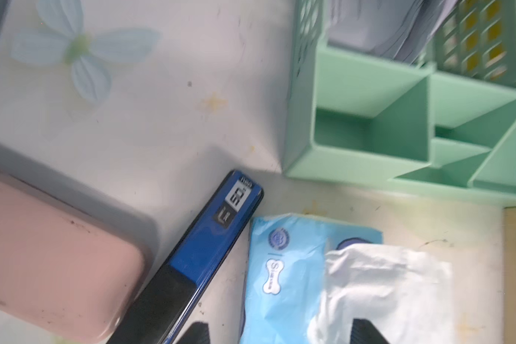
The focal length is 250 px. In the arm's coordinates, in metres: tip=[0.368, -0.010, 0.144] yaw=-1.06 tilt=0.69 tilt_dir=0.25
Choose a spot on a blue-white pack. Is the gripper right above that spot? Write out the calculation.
Blue-white pack: pixel (291, 240)
Spot straight below the gripper: (256, 283)
Offset right in the picture ≈ 0.025 m
Offset up in the picture ≈ 0.027 m
Picture right, in the arm's axes = (cos(yaw), sin(yaw)) = (cos(-1.06), sin(-1.06)) = (0.489, -0.872)
Picture up, in the arm's axes = (-sin(yaw), cos(yaw)) = (0.872, 0.489)
Move = offset right * picture right + offset up * picture up = 0.025 * (0.489, -0.872) + 0.027 * (0.872, 0.489) = (0.036, -0.009) m
Goal = tip + move = (0.368, -0.010) + (0.036, -0.009) = (0.404, -0.019) m
Distance to move = sqrt(0.036^2 + (-0.009)^2) = 0.037 m
Lined up (within 0.02 m)? 0.037 >= 0.02, so no
